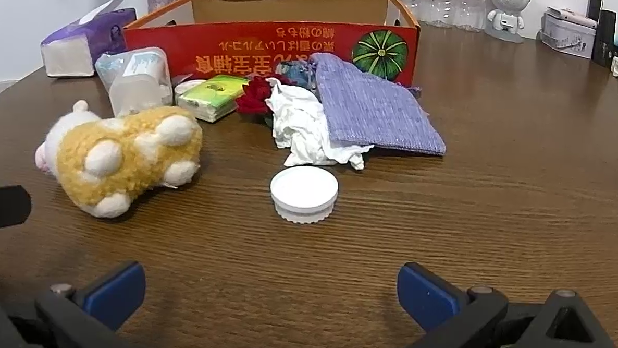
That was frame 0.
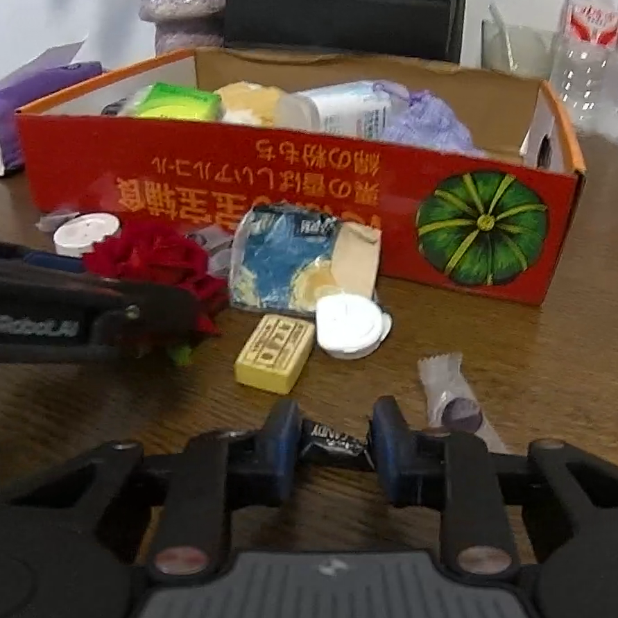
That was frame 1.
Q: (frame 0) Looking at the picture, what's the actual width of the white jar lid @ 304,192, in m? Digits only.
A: 0.040
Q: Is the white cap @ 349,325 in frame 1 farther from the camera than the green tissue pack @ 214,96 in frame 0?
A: No
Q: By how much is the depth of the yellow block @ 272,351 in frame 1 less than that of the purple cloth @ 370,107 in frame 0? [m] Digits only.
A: 0.112
